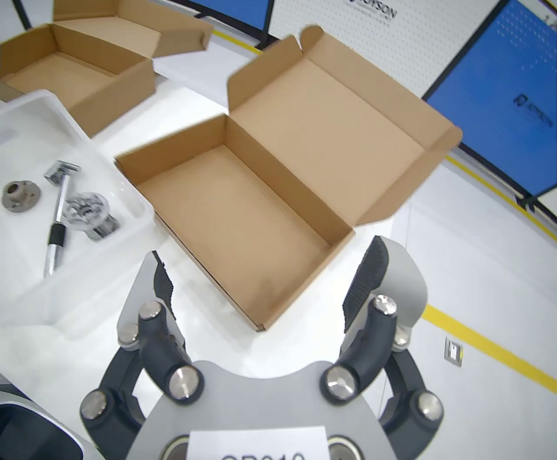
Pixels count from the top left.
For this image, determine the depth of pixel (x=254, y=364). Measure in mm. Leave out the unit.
264
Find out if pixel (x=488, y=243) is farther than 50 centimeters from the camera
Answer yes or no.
yes
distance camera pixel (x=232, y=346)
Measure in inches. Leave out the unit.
10.6
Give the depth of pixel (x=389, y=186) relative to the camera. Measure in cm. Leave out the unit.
33.2
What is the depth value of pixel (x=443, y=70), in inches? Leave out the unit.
46.2
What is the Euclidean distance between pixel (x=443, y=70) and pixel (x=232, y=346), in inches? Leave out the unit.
71.3
